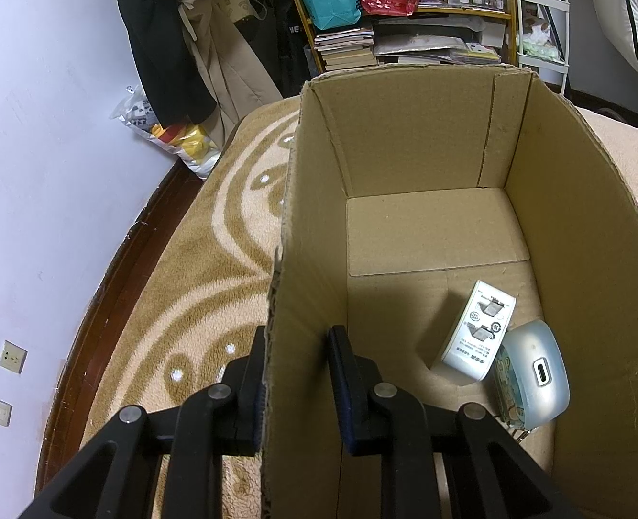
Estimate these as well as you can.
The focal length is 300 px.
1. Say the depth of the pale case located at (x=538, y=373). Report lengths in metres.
0.096 m from the camera.
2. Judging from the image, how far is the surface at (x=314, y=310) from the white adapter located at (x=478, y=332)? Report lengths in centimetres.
7.6 cm or so.
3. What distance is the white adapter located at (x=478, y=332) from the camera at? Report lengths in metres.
Maybe 0.118 m.
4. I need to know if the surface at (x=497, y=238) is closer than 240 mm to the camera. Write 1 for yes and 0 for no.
1
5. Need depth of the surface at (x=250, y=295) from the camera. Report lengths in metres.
0.233 m or so.
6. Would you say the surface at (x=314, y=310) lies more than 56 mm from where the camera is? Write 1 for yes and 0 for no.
1
